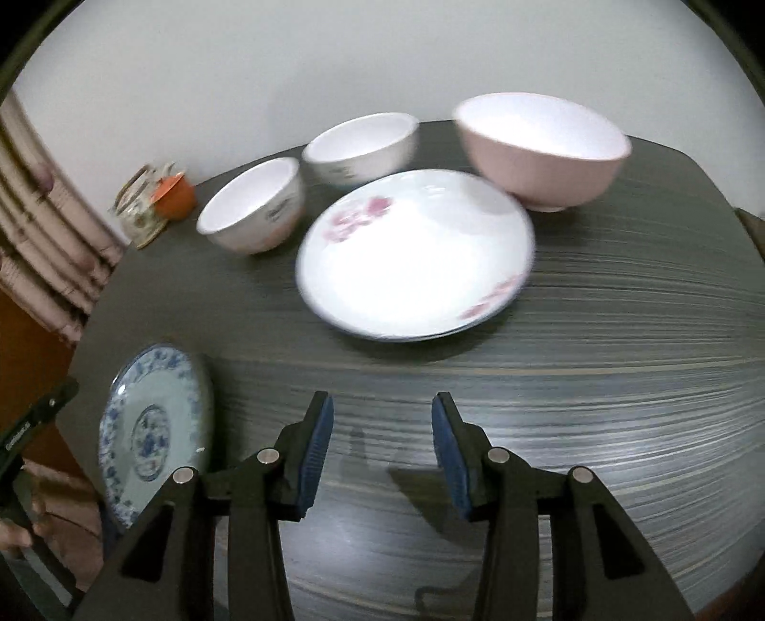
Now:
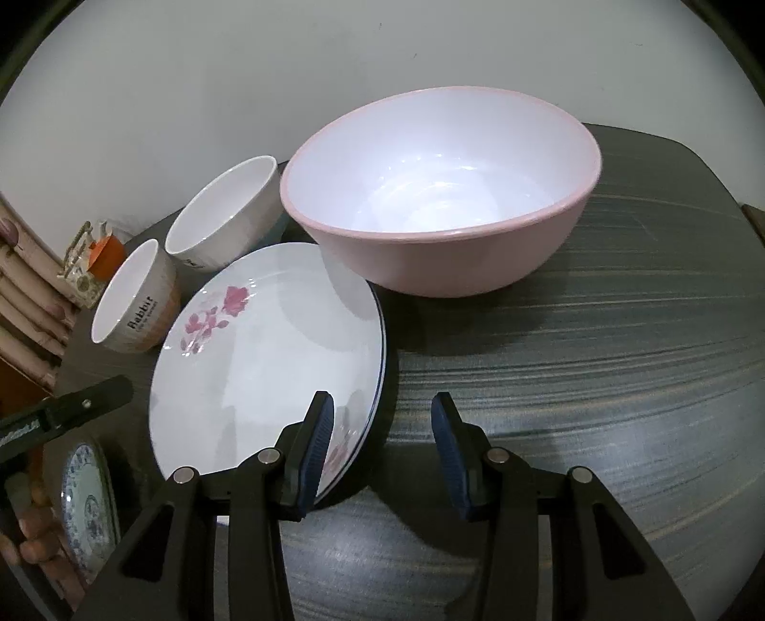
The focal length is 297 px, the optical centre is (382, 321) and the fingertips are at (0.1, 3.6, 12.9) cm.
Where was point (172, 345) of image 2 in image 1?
[316, 235]
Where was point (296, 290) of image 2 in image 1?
[438, 200]
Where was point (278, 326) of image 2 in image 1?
[423, 223]
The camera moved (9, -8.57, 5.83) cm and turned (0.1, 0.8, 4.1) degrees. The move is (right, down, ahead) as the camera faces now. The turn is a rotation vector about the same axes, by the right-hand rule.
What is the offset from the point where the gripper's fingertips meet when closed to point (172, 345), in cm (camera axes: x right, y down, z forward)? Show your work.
Same point in image 1: (316, 235)
Lens distortion: too large to triangulate
Estimated depth ≈ 17.2 cm
Right of the camera ≈ -15.0 cm
Down from the camera ≈ 1.7 cm
Offset = (right, down, depth) - fingertips = (-15.0, 1.7, 17.2) - (0.1, 3.6, 12.9) = (-15.1, -1.9, 4.3) cm
Between the fingers? no
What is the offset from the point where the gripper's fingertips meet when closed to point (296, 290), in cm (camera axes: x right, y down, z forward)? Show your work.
Same point in image 1: (438, 200)
Lens distortion: small
Corrected for the turn = (438, 200) rotated by (-0.1, -0.8, -4.1) degrees = (425, 197)
Parallax in x = 425 - 296 = 129 px
Pixels from centre = 425 - 382 = 43 px
Depth = (focal length · move right - pixels from centre · move ahead) / parallax = (297 · 9 - 43 · 5.83) / 129 = (2673 - 250.69) / 129 = 2422.31 / 129 = 18.8 cm
Right of the camera ≈ -5.7 cm
Down from the camera ≈ -2.0 cm
Offset = (right, down, depth) - fingertips = (-5.7, -2.0, 18.8) - (0.1, 3.6, 12.9) = (-5.8, -5.6, 5.9) cm
Between the fingers? no
